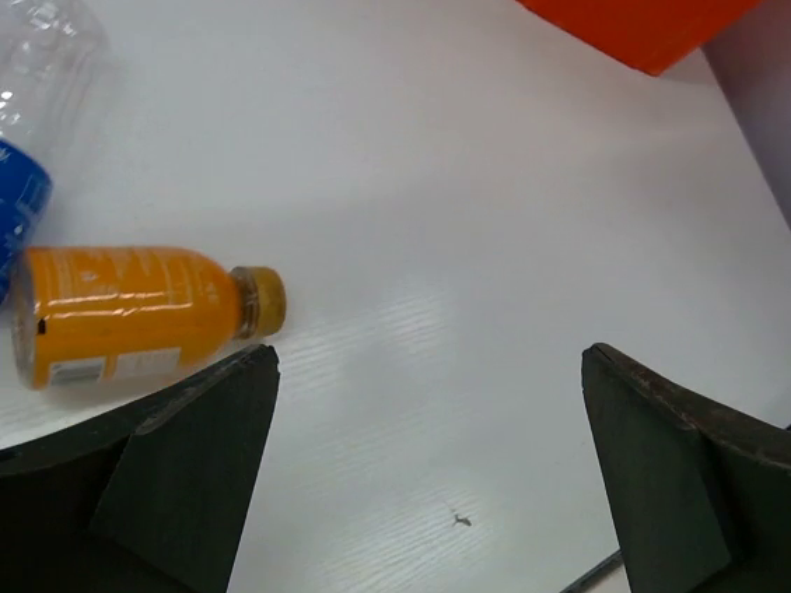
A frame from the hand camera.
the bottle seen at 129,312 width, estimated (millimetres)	59
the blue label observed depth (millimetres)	247
